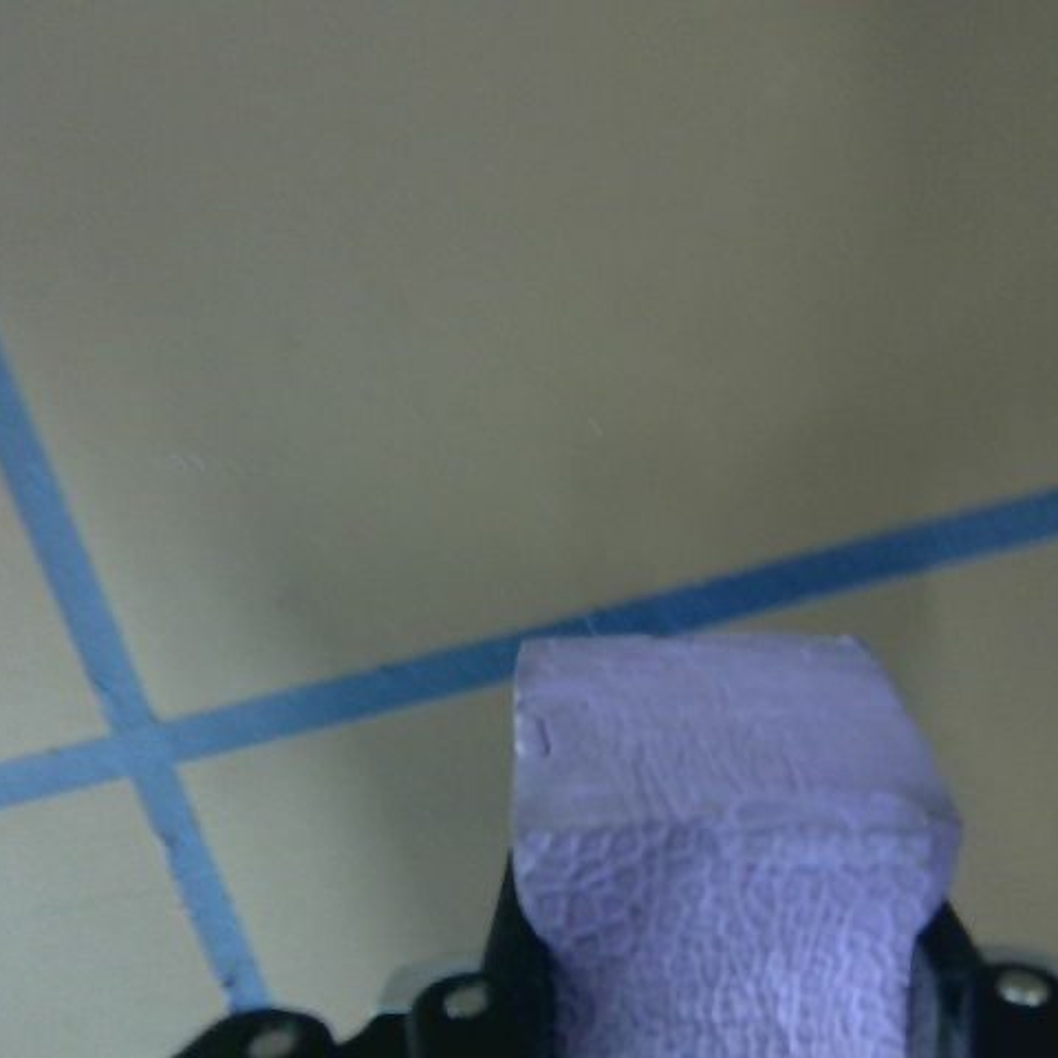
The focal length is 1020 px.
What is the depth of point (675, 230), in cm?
19.1
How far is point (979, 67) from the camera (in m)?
0.184
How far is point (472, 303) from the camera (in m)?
0.194
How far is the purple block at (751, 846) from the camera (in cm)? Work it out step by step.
Actual span ≈ 5.4 cm
Edges: (514, 846), (955, 846)
Span in the image = 955 − 514 = 441 px
Depth = focal length × actual span / span in the image = 1020 × 5.4 / 441 = 12.5 cm
